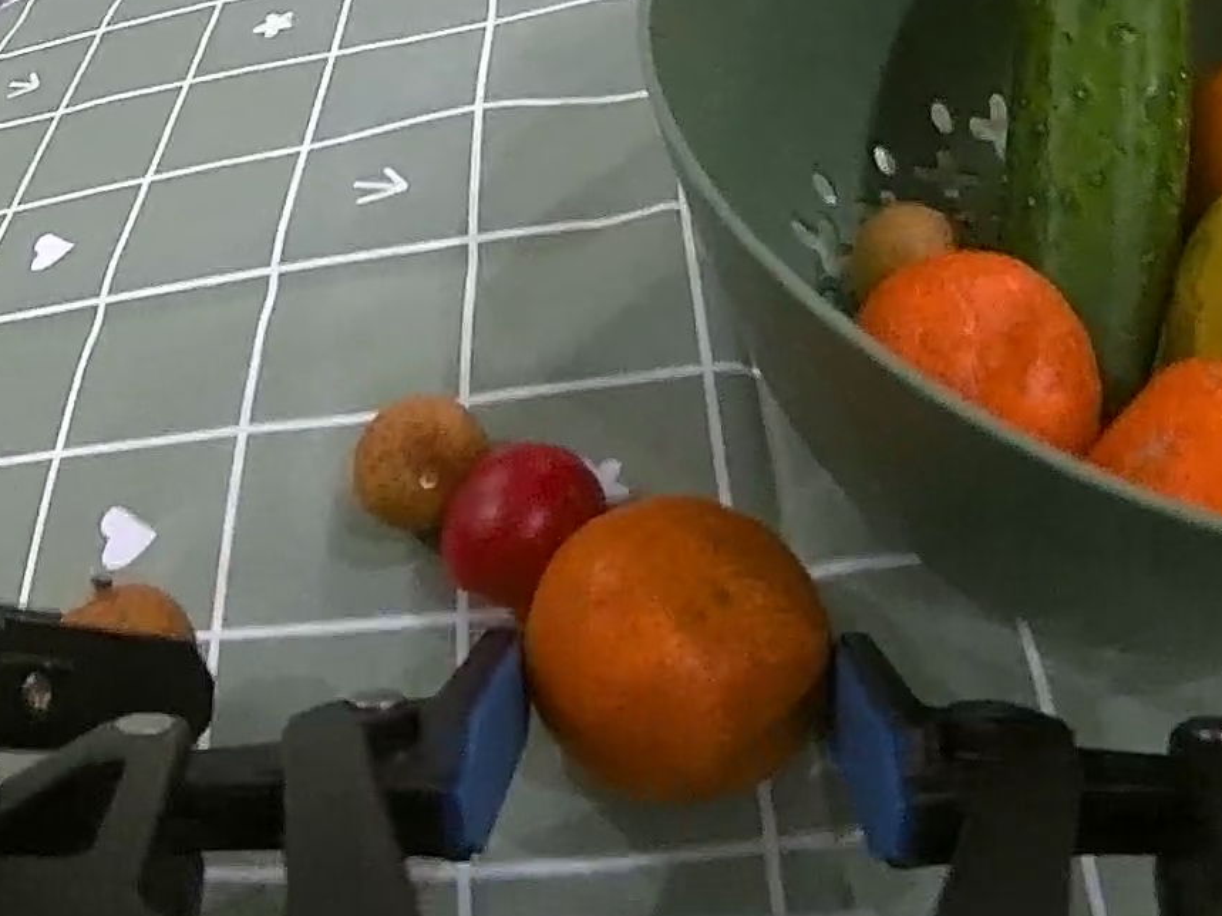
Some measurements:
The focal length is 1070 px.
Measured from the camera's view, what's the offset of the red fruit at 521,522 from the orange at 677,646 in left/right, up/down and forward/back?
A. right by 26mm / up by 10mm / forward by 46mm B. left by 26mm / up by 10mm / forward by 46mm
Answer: B. left by 26mm / up by 10mm / forward by 46mm
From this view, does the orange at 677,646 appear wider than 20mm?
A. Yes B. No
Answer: A. Yes
